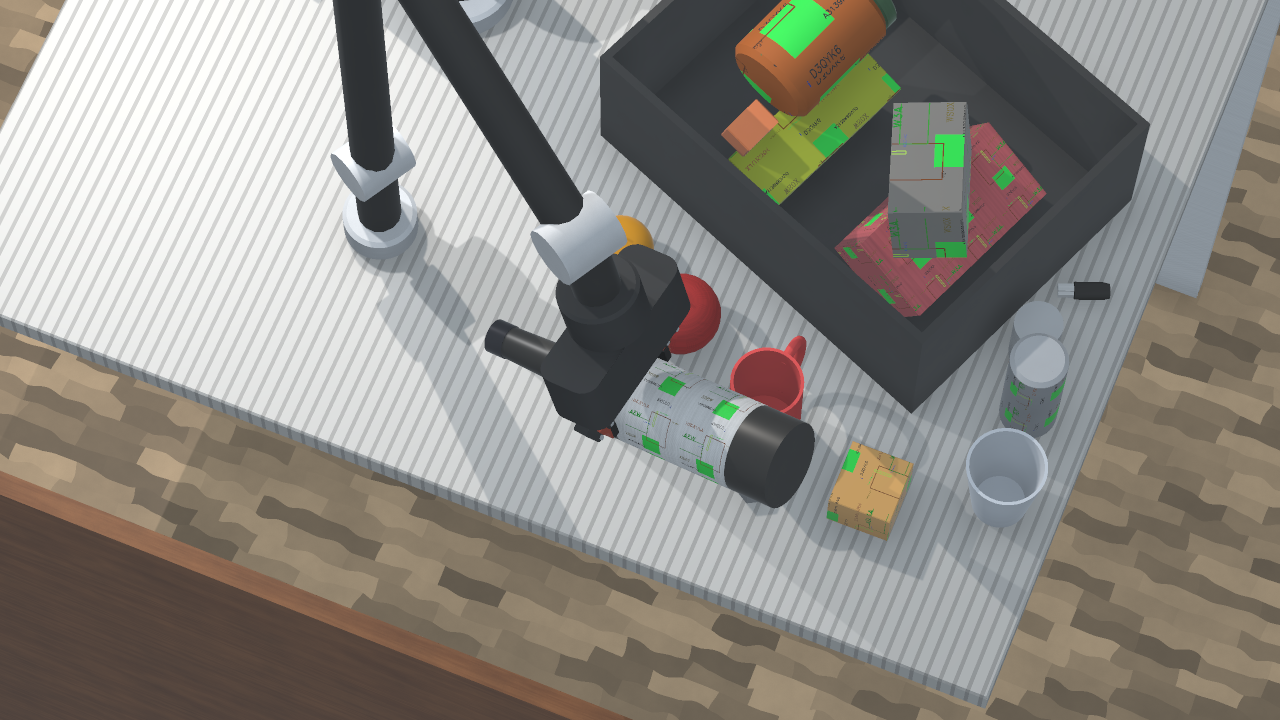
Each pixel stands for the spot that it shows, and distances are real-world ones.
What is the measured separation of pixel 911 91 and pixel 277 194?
0.603 meters

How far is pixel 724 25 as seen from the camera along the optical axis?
440.4 centimetres

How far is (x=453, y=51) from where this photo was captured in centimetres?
367.2

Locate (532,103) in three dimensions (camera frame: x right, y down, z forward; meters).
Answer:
(-0.101, -0.241, 4.388)

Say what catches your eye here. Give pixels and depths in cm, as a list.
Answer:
- box [816,131]: 425.8 cm

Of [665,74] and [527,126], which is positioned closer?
[527,126]

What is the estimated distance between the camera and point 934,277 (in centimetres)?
425.0

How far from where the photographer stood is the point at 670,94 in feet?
14.398

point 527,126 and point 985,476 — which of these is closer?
point 527,126

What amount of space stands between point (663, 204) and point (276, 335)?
38.1cm

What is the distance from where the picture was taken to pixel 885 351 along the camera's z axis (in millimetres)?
4203

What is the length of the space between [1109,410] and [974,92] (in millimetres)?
925

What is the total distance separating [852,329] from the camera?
4229 mm

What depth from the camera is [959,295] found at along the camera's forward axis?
4.313m

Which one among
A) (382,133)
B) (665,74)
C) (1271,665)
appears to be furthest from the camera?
(1271,665)

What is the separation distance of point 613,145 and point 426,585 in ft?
3.056

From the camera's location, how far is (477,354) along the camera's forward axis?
429.3 centimetres

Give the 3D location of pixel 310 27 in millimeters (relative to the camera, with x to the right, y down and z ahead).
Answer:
(-312, -315, 4417)
